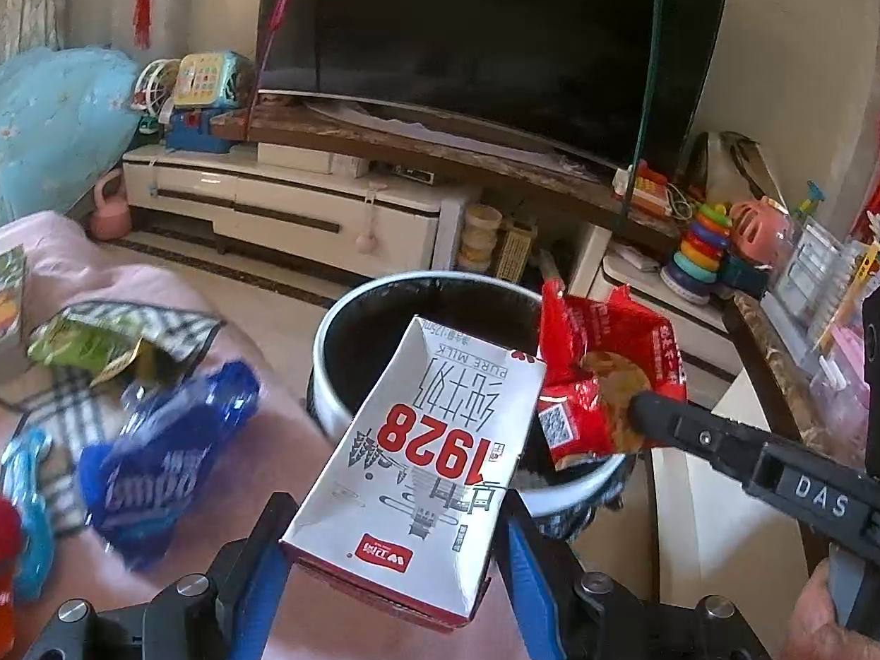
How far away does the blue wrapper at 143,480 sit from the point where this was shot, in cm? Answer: 15.2 cm
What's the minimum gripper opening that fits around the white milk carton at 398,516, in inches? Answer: 1.8 in
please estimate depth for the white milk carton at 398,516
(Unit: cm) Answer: 10.4 cm
